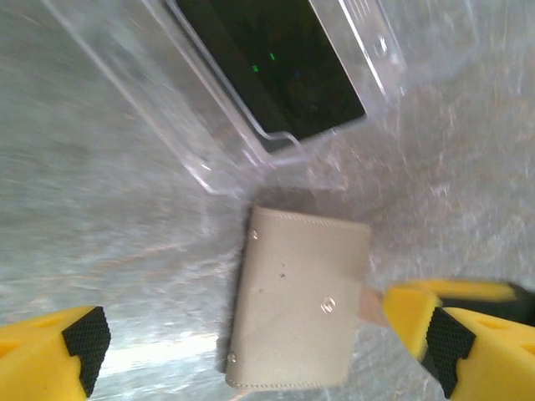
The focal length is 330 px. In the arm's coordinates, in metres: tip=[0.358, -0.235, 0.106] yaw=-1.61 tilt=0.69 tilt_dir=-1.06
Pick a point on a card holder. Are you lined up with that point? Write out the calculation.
Card holder: at (305, 262)
Where the gripper would land if lowered vertically: (165, 253)
Offset right in the image ≈ 0.080 m
Offset up in the image ≈ -0.016 m
Image right, in the arm's axes = (cos(yaw), sin(yaw)) = (cos(-1.61), sin(-1.61)) = (-0.039, -0.999)
Image up, in the arm's axes = (-sin(yaw), cos(yaw)) = (0.999, -0.039)
Move = offset right × image right + offset up × image up = 0.080 × (-0.039, -0.999) + (-0.016) × (0.999, -0.039) = (-0.019, -0.079) m
New position = tip + move = (0.358, -0.235) + (-0.019, -0.079) = (0.339, -0.314) m
Length of the move = √((-0.019)² + (-0.079)²) = 0.081 m
Lined up (within 0.02 m)? 0.081 ≥ 0.02, so no
